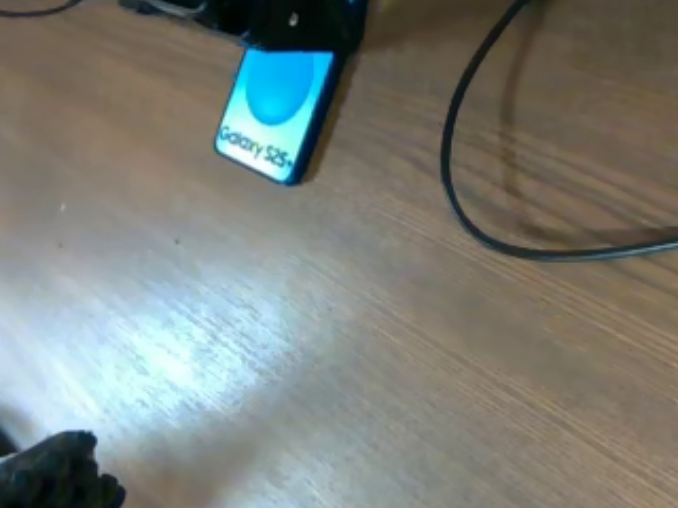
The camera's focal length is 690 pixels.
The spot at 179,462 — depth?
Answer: Roughly 436 mm
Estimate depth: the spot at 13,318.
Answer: Roughly 579 mm
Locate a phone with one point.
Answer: 276,89
